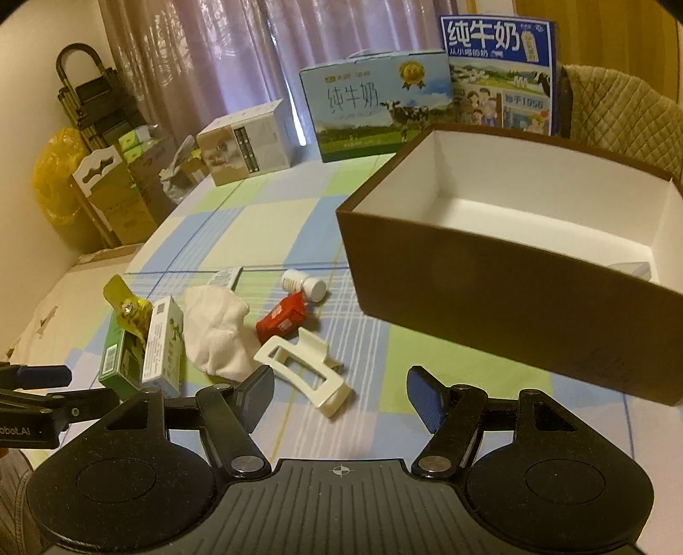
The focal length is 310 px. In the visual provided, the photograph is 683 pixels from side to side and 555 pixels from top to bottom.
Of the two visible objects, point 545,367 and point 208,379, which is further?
point 208,379

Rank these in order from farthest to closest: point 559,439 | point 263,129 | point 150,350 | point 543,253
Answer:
1. point 263,129
2. point 150,350
3. point 543,253
4. point 559,439

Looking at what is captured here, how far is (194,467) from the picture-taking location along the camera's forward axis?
2.09 inches

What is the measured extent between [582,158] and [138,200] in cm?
136.4

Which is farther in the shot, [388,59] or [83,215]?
[83,215]

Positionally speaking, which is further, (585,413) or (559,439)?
(585,413)

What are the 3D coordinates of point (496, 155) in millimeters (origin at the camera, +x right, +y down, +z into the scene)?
(201, -182, 351)

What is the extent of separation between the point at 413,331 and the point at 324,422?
117mm

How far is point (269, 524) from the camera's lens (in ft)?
0.136

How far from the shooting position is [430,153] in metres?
0.383

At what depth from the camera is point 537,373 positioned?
0.231m

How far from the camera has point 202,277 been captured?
17.02 inches

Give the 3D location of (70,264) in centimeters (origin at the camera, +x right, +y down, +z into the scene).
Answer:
(-149.1, -17.4, 129.5)

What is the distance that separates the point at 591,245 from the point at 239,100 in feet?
5.564

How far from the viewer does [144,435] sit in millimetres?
60

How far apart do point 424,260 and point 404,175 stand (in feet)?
0.474

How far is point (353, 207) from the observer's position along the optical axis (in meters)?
0.256

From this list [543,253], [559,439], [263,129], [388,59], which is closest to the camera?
[559,439]

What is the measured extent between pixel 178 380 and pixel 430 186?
1.283 feet

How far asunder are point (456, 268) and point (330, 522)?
0.199 m

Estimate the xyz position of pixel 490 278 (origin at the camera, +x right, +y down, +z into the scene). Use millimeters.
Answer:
(102, -12, 203)

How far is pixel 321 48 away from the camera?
116.7 centimetres

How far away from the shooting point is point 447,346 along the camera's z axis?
27.5cm
